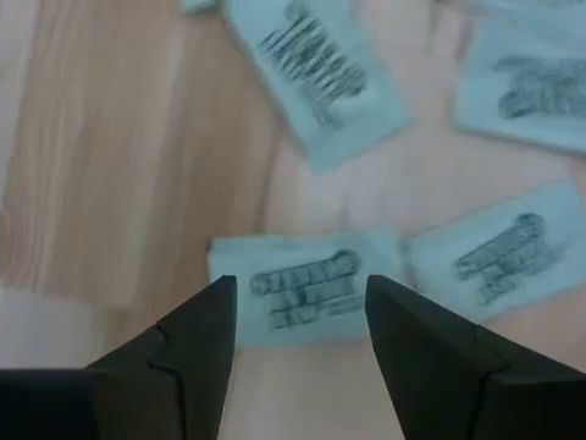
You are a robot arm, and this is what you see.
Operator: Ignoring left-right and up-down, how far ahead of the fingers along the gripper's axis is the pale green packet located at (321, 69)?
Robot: 0.037m
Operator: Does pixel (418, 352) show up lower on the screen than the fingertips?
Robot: yes
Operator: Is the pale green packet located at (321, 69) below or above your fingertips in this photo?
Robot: above
